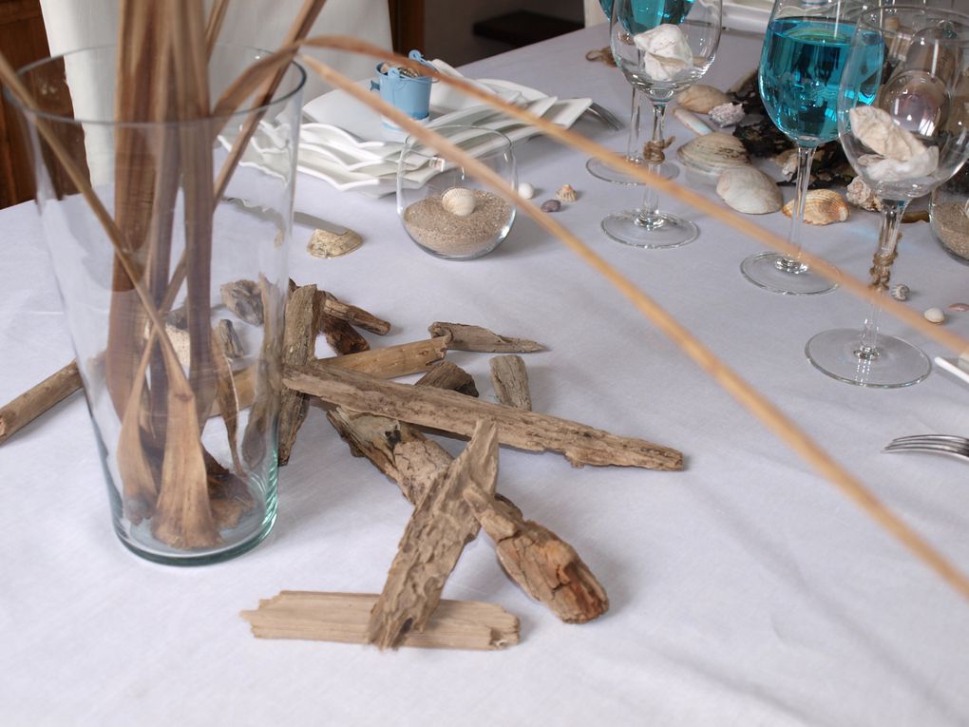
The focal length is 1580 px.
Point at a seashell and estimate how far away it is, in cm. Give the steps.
Position in the image: (889, 146)
Endpoints: (848, 112), (926, 176)
Size in pixels = sqrt((926 - 848)^2 + (176 - 112)^2) = 101 px
True size: about 6.1 cm
Depth = focal length * true size / size in pixels = 1580 * 6.1 / 101 = 95.4 cm
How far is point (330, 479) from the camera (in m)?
0.894
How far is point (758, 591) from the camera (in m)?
0.826
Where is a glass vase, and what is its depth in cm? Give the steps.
Position in the image: (170, 288)
Endpoints: (142, 51), (204, 560)
Size in pixels = sqrt((204 - 142)^2 + (560 - 51)^2) = 513 px
True size: about 25.5 cm
Depth = focal length * true size / size in pixels = 1580 * 25.5 / 513 = 78.5 cm
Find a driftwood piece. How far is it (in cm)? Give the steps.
Position in the image: (475, 410)
Endpoints: (283, 375), (681, 466)
Size in pixels = sqrt((681 - 283)^2 + (466 - 375)^2) = 408 px
True size: about 23.6 cm
Depth = focal length * true size / size in pixels = 1580 * 23.6 / 408 = 91.4 cm
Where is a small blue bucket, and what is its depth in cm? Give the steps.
Position in the image: (405, 89)
Endpoints: (377, 66), (429, 107)
Size in pixels = sqrt((429 - 377)^2 + (107 - 66)^2) = 66 px
True size: about 5.4 cm
Depth = focal length * true size / size in pixels = 1580 * 5.4 / 66 = 129.3 cm
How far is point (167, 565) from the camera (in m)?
0.828
